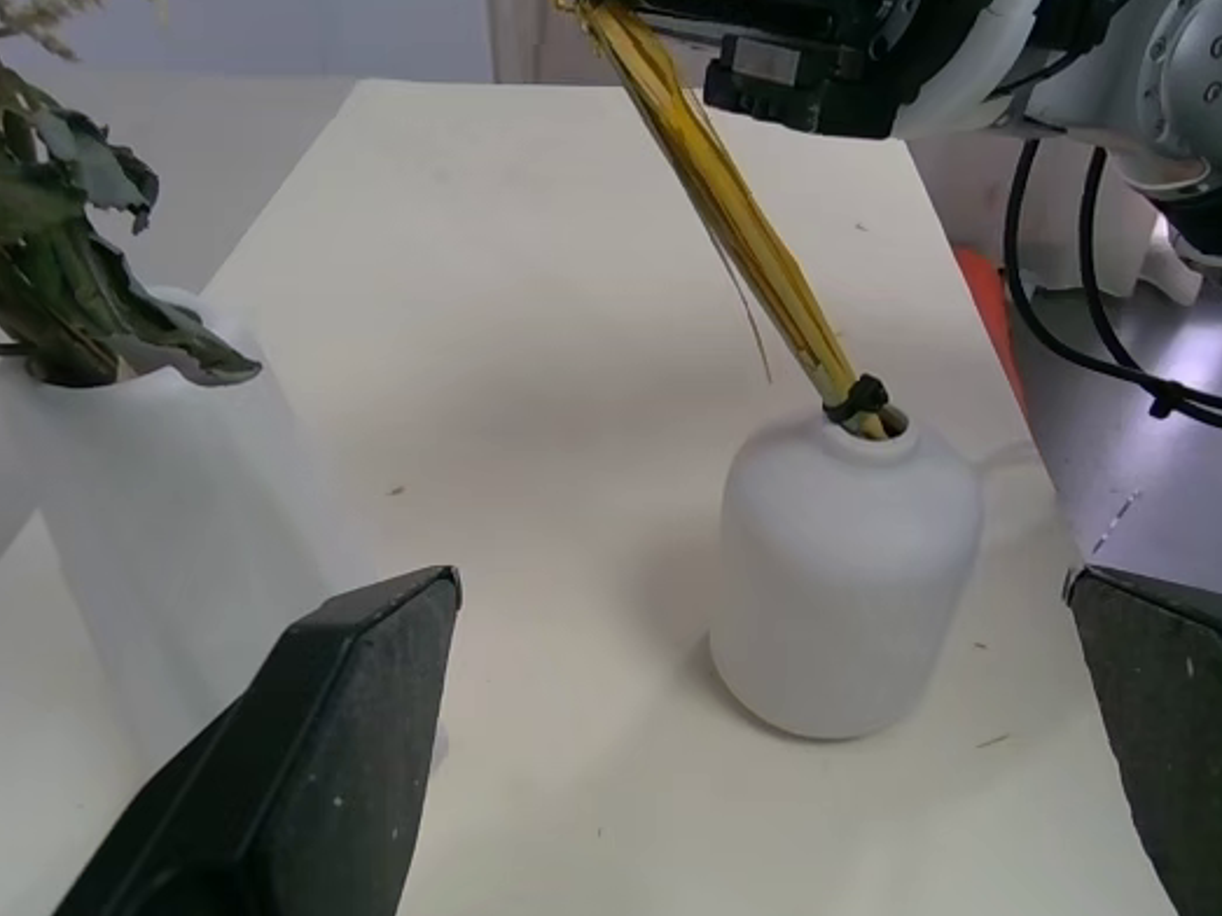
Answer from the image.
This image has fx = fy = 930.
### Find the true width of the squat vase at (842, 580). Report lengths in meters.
0.064 m.

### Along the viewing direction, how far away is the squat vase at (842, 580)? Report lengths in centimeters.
22.9 cm.

